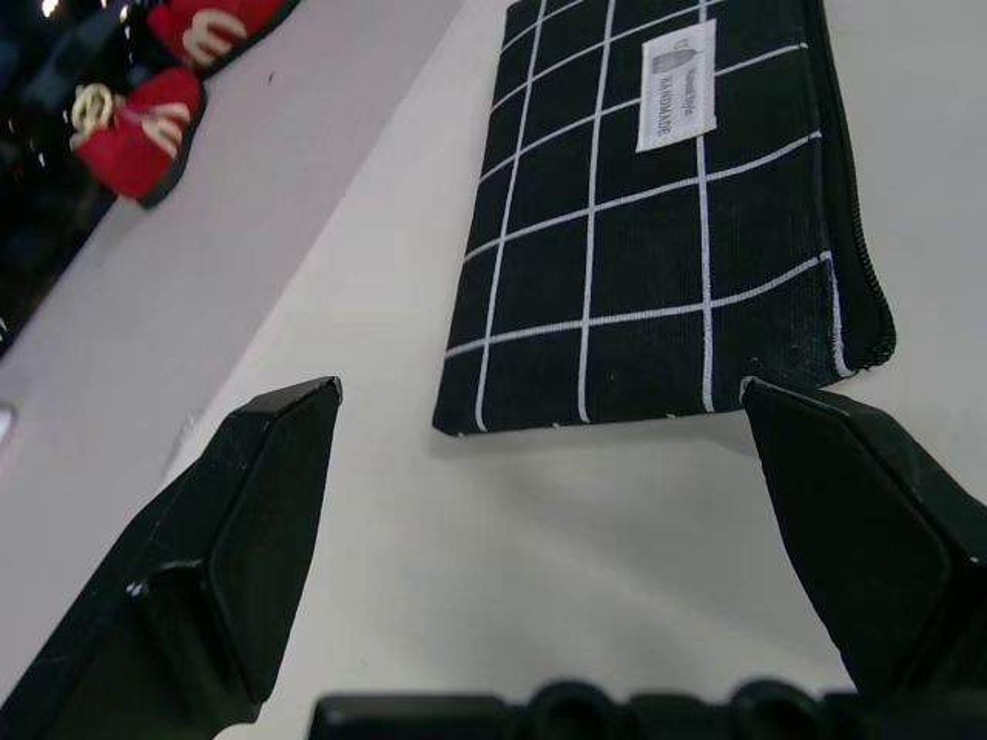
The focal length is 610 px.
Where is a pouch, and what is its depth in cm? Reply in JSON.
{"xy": [648, 232], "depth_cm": 18.6}
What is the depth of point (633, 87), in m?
0.22
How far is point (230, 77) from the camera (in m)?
0.57
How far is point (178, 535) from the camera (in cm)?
6.2
